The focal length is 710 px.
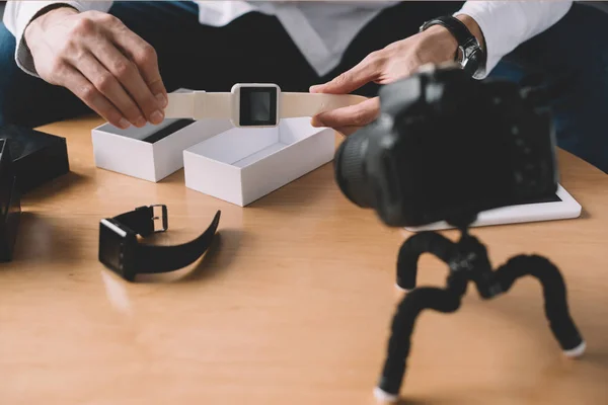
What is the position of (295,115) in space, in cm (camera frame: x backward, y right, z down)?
(-85, -1, -10)

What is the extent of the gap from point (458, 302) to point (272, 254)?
0.25m

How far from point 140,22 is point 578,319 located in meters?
0.87

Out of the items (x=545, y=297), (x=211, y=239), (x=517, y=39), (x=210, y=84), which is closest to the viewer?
(x=545, y=297)

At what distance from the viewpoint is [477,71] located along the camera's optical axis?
38.7 inches

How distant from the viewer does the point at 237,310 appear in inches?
26.3

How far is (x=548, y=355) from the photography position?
61 centimetres

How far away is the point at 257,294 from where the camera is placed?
2.27ft

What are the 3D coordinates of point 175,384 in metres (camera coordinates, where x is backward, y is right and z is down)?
(-0.58, -0.10, 0.15)

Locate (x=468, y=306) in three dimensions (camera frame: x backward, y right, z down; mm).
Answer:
(-672, 156, 98)

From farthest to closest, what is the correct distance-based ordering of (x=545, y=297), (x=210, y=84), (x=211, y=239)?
(x=210, y=84) → (x=211, y=239) → (x=545, y=297)

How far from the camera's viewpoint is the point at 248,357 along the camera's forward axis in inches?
23.8

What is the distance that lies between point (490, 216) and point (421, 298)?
290 mm

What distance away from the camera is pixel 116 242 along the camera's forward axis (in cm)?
71

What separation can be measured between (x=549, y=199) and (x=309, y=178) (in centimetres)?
29

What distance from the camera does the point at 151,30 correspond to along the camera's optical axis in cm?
121

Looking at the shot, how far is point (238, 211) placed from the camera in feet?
2.75

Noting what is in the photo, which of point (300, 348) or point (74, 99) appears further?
point (74, 99)

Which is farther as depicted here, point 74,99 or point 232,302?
point 74,99

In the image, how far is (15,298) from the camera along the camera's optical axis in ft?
2.24

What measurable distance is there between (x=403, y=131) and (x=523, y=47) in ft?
2.88

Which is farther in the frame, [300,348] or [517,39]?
[517,39]

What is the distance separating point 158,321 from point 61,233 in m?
0.21
